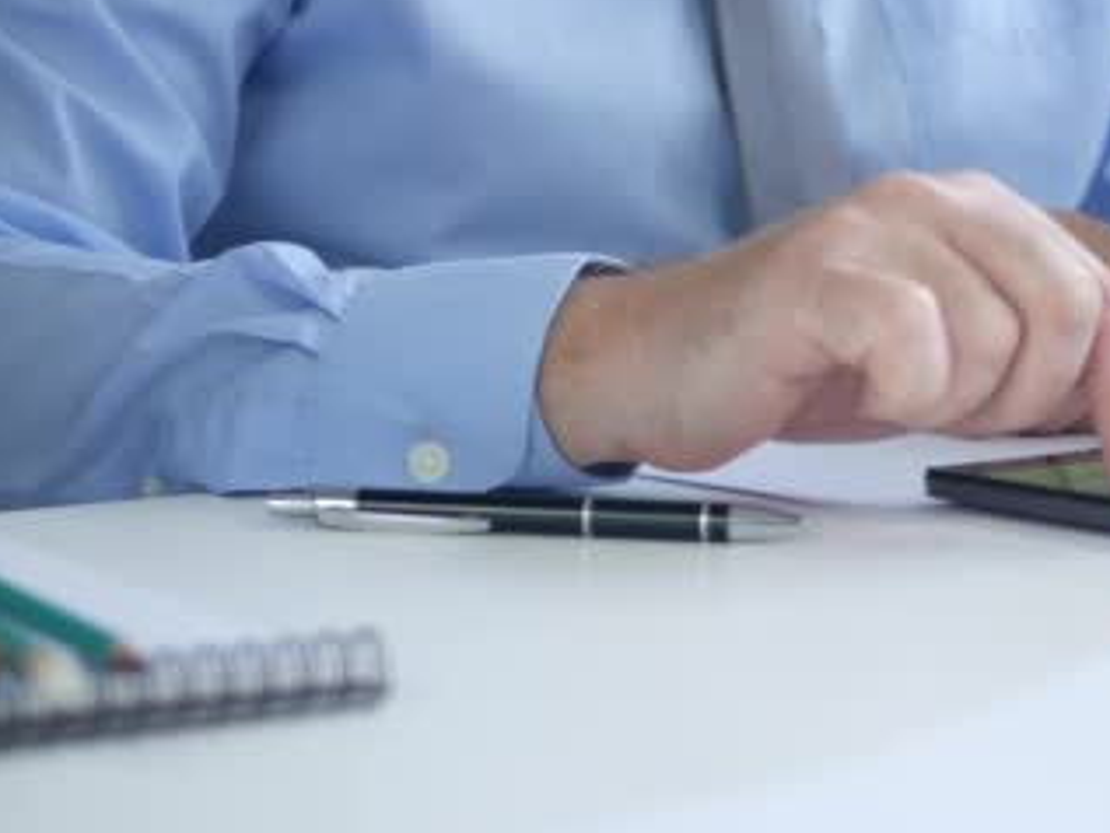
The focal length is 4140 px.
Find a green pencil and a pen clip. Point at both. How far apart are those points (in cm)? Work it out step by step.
Green pencil: pixel (5, 600), depth ≈ 87.6 cm
Pen clip: pixel (397, 523), depth ≈ 108.2 cm
Offset in the image plane ≈ 5.9 cm
Depth offset = 108.2 - 87.6 = 20.6 cm
Straight-line distance = √(offset in the image plane² + depth offset²) = √(5.9² + 20.6²) = 21.4 cm
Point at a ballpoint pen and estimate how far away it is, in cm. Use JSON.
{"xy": [540, 512], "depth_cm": 107.9}
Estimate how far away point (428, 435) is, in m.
1.156
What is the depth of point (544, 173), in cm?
144.7
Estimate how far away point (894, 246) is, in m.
1.079
